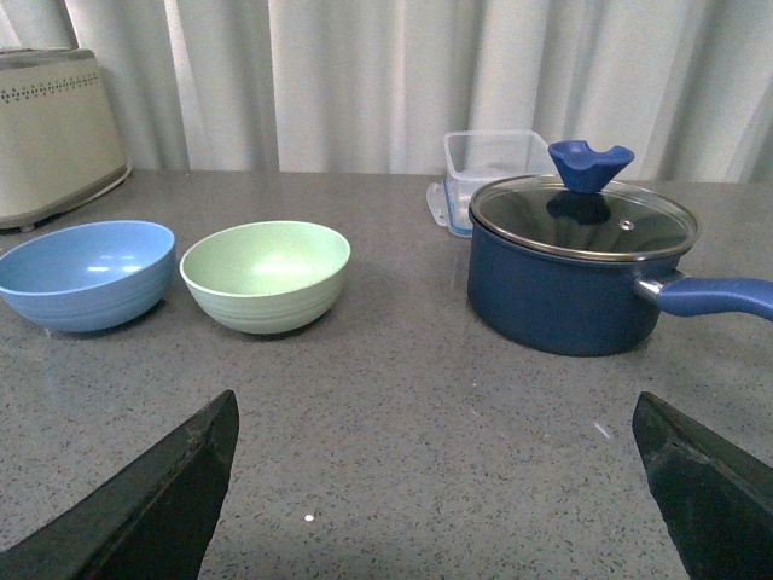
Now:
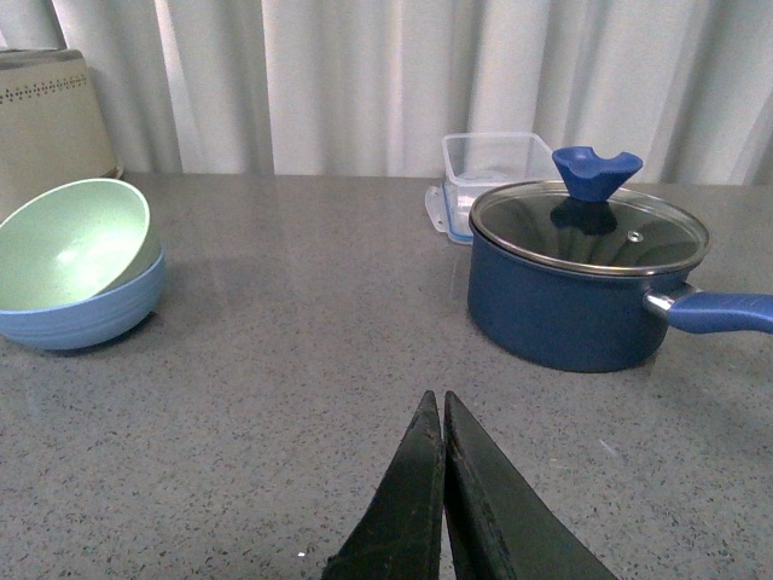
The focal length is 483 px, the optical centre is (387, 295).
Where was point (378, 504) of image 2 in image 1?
on the gripper
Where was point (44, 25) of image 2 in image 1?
[57, 26]
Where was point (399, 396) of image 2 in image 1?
[401, 378]
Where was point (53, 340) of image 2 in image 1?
[71, 323]
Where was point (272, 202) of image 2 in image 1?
[277, 198]
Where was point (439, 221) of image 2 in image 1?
[440, 216]
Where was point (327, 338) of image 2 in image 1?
[332, 325]
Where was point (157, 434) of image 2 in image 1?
[171, 411]
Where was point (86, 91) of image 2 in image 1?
[97, 89]
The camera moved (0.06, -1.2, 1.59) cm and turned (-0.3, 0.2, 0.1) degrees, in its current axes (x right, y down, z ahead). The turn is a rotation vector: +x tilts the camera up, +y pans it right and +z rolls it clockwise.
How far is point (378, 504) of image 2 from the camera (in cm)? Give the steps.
In image 1: it moves with the camera, so can't triangulate
Estimated depth ≈ 6.8 cm
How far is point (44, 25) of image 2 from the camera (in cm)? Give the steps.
In image 1: (57, 26)
Lens distortion: small
Without the rotation = (57, 26) rotated by (0.3, -0.2, -0.1) degrees = (53, 23)
Shift in x = 53 − 44 = 9 px, too small to triangulate
Estimated depth ≈ 67.4 cm
